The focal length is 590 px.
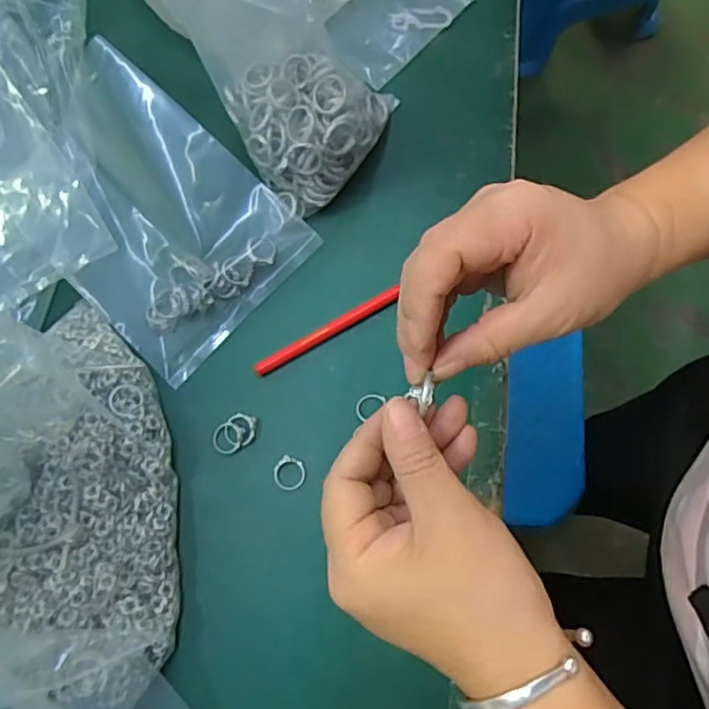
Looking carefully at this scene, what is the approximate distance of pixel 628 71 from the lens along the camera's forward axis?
135.6 cm

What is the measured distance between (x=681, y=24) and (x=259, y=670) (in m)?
1.671

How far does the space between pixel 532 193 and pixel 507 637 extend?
0.535 ft

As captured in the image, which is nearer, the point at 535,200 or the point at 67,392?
the point at 535,200

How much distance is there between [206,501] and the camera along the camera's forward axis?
393 mm

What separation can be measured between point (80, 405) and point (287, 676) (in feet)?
0.699

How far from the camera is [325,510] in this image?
0.231m

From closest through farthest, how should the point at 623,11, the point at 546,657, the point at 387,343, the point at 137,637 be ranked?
1. the point at 546,657
2. the point at 137,637
3. the point at 387,343
4. the point at 623,11

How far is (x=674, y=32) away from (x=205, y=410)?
1553mm

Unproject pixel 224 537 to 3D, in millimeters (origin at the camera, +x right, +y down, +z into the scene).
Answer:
(-85, 119, 388)

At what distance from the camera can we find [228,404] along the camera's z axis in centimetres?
40.9

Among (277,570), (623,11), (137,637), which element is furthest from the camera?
(623,11)

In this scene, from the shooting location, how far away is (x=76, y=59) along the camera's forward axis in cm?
44.4

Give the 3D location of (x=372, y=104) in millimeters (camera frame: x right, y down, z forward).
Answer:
(13, -183, 434)

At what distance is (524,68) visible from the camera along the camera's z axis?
1.301 meters

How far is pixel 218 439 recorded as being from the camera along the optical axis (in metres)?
0.403

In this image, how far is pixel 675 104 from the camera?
1314mm

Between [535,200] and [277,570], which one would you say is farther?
[277,570]

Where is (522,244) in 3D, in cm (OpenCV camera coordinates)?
(6.5, -4.2, 22.8)

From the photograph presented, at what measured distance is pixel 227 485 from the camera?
1.297 feet

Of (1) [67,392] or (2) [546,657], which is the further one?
(1) [67,392]

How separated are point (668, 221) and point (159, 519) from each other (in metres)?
0.322

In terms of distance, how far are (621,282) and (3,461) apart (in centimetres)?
36.1
